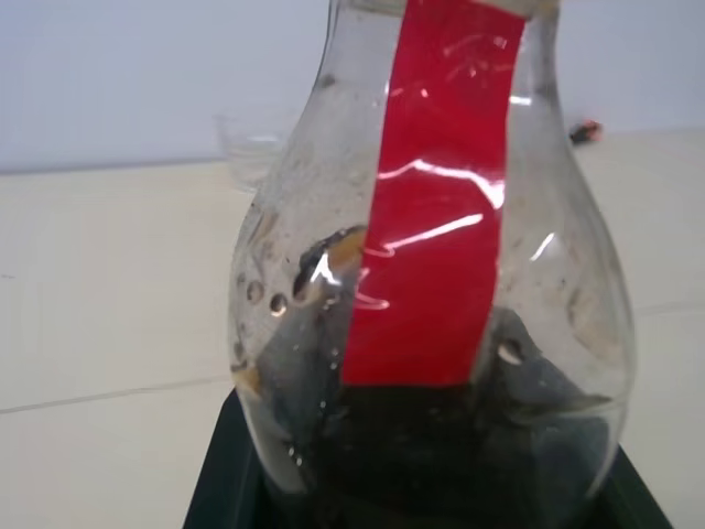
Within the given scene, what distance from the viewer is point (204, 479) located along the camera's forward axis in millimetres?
66

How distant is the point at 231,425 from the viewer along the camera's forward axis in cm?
7.0

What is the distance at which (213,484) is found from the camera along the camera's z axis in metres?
0.063
